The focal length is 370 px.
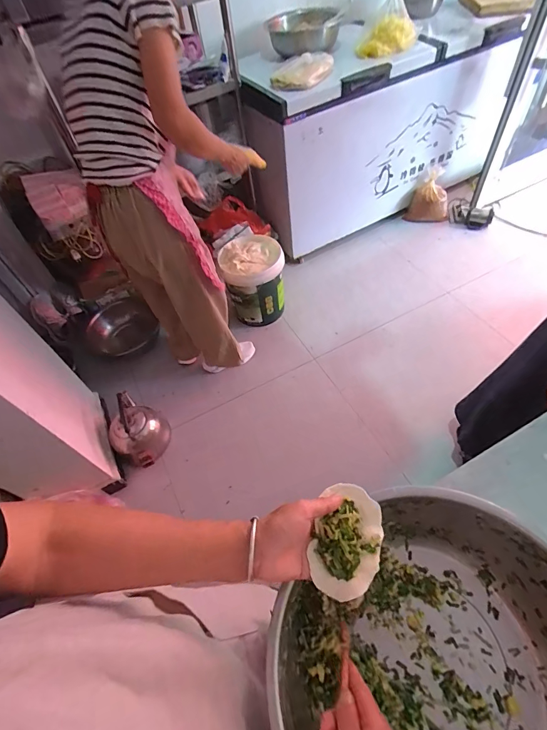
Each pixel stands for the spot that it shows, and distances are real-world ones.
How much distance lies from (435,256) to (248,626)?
1.905m

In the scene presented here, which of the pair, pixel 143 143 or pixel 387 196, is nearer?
pixel 143 143

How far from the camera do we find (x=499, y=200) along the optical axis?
2085 mm

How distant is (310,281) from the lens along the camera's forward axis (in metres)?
2.003

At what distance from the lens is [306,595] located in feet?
1.619

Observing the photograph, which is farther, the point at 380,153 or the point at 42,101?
the point at 380,153

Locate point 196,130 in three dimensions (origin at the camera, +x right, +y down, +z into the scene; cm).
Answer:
(-18.7, -57.1, 89.5)

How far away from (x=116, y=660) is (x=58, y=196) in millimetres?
1732

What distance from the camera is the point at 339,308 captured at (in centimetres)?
191.3

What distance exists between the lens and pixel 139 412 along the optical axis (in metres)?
1.462

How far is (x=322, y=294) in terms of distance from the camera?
196.5cm

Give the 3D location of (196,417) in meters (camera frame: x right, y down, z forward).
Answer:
(-0.343, 0.232, 1.629)

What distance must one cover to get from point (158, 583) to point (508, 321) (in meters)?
1.785

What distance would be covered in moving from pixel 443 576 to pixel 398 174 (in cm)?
190.8

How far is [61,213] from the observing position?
1530 mm

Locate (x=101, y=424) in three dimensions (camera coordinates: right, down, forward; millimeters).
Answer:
(-683, 238, 1462)

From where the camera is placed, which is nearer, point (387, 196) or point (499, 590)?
point (499, 590)

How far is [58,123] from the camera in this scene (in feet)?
4.784

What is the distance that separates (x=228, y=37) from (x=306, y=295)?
1.085 m

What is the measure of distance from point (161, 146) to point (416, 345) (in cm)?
131.1

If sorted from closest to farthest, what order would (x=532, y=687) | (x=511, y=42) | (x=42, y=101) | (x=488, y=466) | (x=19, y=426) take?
(x=532, y=687), (x=488, y=466), (x=19, y=426), (x=42, y=101), (x=511, y=42)

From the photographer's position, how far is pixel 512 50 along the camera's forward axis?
1620mm

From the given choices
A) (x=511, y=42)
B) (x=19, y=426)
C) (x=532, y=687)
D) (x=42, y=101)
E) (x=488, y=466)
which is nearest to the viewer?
(x=532, y=687)
